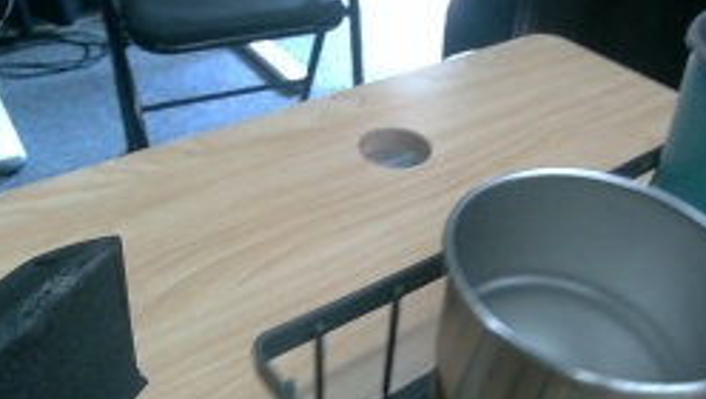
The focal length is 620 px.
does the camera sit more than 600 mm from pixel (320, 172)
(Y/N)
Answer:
N.
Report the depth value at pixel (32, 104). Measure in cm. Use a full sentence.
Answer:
The distance between the lens and pixel (32, 104) is 163.9 cm.
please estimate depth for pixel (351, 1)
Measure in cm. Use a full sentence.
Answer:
Along the camera's viewing axis, pixel (351, 1) is 115.2 cm out.
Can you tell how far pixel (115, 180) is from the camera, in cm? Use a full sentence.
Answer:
The distance from the camera to pixel (115, 180) is 38.6 cm.
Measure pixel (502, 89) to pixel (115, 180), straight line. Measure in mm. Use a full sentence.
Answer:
The real-world distance between pixel (502, 89) and pixel (115, 180) is approximately 299 mm.
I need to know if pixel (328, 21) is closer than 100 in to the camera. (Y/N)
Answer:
Y.
